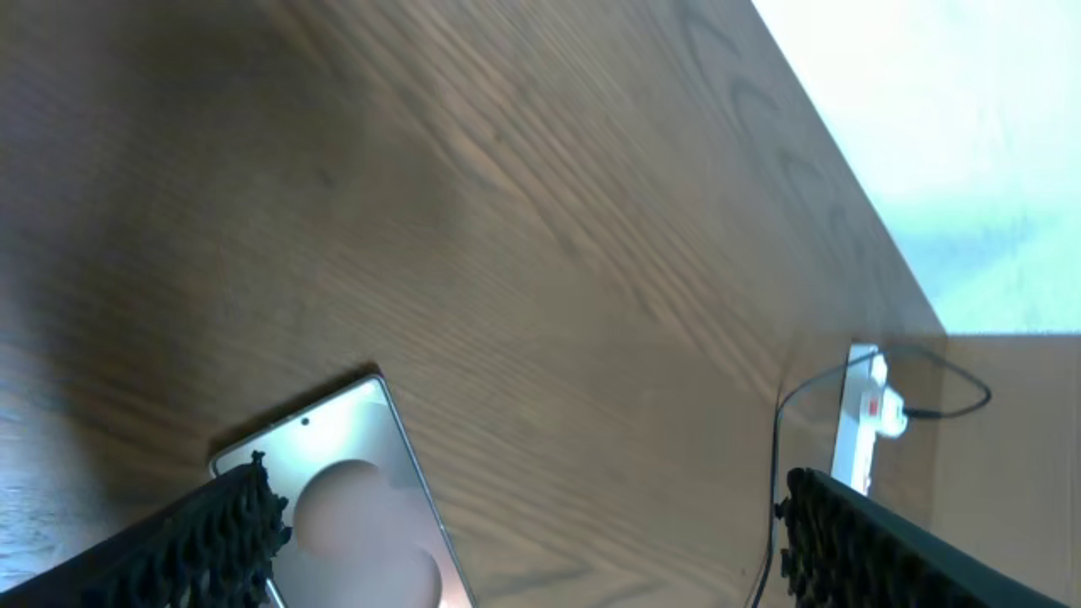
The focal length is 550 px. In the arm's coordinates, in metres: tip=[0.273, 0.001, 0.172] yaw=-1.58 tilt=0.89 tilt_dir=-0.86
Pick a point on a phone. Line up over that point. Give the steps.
Phone: pixel (369, 556)
Where the gripper would land: (246, 406)
Error right in the picture ≈ 0.056 m
Error up in the picture ≈ -0.073 m
Picture right, in the arm's axes = (cos(yaw), sin(yaw)) = (cos(-1.58), sin(-1.58)) = (-0.009, -1.000)
Picture up, in the arm's axes = (-sin(yaw), cos(yaw)) = (1.000, -0.009)
Move = error right × picture right + error up × picture up = 0.056 × (-0.009, -1.000) + (-0.073) × (1.000, -0.009) = (-0.074, -0.055) m
Goal = tip + move = (0.273, 0.001) + (-0.074, -0.055) = (0.199, -0.054) m
Distance to move = √((-0.074)² + (-0.055)²) = 0.092 m
Lined up already (within 0.02 m)? 0.092 ≥ 0.02, so no
